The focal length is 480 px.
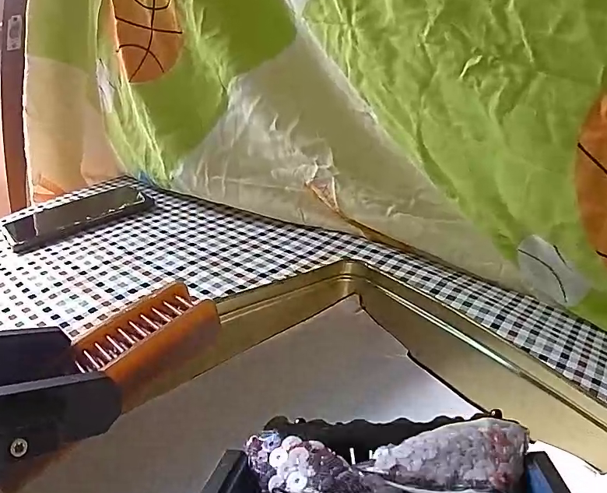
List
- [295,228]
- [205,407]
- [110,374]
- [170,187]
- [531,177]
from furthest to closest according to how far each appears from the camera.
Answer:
[170,187] → [295,228] → [531,177] → [205,407] → [110,374]

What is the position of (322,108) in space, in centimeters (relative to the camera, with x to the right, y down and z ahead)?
(1.3, -11.9, 40.2)

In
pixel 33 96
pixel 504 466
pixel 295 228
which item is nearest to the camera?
pixel 504 466

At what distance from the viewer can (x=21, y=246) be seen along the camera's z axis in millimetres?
391

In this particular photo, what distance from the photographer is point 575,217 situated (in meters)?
0.294

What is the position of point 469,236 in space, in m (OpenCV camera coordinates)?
(0.132, -0.010, 0.370)

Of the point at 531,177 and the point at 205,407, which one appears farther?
the point at 531,177

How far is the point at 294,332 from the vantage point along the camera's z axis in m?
0.272

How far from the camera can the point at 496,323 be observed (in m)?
0.324

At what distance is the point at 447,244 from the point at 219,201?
0.750 feet

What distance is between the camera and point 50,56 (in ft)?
1.770

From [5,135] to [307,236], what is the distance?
1.742 feet

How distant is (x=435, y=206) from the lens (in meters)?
0.378

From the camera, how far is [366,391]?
9.54 inches

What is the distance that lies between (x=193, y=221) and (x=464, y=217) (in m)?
0.255

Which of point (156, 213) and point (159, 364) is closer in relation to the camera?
point (159, 364)

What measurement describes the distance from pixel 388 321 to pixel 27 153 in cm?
57.0

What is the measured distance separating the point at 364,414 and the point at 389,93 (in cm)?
24.3

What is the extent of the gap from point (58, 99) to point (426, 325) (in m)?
0.567

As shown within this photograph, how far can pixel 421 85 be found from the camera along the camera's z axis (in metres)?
0.335

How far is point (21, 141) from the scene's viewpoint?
0.634 metres

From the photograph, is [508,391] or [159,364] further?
[508,391]

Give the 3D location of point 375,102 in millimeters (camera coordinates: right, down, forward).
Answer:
(53, -116, 367)
